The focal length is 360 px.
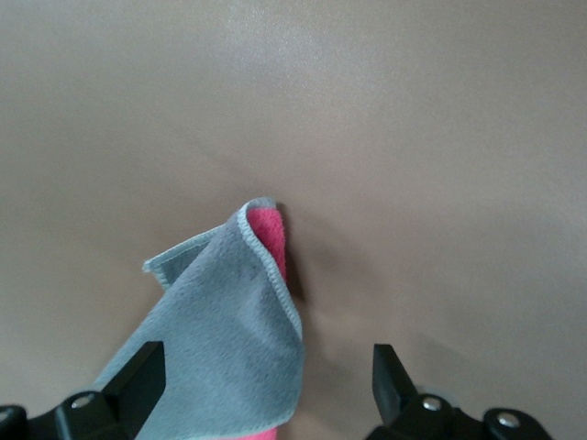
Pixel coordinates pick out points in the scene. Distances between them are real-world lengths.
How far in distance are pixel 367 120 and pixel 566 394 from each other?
16.4 cm

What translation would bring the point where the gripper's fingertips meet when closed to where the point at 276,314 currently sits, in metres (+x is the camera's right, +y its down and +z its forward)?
(0.001, -0.012, 0.017)

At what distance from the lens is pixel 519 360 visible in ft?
0.568

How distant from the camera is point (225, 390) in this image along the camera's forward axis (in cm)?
20.3

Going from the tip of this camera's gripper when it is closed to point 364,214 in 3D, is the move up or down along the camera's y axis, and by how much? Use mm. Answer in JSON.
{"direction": "up", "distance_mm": 64}

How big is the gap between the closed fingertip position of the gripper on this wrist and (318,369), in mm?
53

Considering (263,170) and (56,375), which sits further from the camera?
(56,375)

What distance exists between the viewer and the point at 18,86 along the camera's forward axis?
224mm

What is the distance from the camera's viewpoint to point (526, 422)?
93 millimetres

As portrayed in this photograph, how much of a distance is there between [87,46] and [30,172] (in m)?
0.093

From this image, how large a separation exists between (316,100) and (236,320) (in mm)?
123

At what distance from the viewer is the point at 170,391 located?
0.221 m

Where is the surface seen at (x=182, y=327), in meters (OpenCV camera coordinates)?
(-0.066, 0.062, 0.205)

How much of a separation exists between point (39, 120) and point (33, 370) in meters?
0.187

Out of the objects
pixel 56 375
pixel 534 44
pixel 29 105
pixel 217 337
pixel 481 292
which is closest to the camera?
pixel 534 44

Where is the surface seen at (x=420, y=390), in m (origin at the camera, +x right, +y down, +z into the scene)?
(0.067, 0.090, 0.189)

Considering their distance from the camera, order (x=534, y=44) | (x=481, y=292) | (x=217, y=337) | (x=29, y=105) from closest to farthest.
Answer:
(x=534, y=44) → (x=481, y=292) → (x=217, y=337) → (x=29, y=105)

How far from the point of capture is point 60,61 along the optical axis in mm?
212

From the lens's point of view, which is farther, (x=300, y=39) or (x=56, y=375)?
(x=56, y=375)

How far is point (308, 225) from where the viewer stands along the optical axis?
0.625 feet

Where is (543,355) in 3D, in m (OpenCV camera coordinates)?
(0.119, 0.065, 0.169)

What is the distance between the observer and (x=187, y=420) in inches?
8.70

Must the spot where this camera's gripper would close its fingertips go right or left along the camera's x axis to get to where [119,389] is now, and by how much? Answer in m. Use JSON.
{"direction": "left", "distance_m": 0.046}

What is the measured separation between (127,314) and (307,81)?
0.185m

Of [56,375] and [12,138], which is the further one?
[56,375]

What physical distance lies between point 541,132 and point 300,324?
0.144 m

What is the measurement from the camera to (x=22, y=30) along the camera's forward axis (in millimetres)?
216
